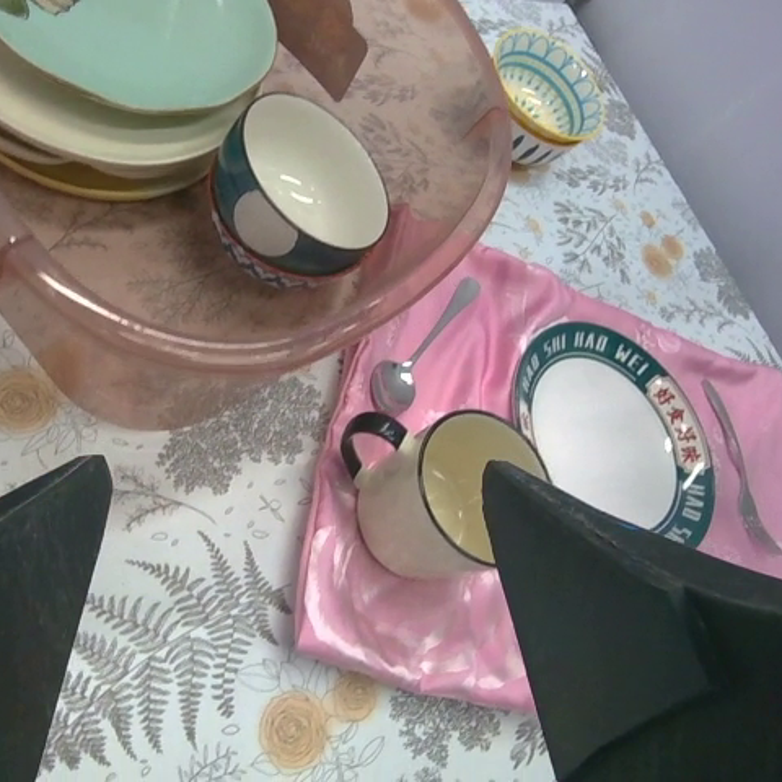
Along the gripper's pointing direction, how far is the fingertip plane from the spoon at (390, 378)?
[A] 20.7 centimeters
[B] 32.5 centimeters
A
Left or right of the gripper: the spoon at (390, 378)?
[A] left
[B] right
B
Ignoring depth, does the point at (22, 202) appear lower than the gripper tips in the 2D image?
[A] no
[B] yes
A
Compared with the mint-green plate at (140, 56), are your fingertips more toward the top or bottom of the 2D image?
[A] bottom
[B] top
A
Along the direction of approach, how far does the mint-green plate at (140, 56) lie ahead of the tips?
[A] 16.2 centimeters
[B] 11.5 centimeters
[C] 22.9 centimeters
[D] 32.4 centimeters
D
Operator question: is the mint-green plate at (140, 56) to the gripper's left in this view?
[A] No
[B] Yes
B
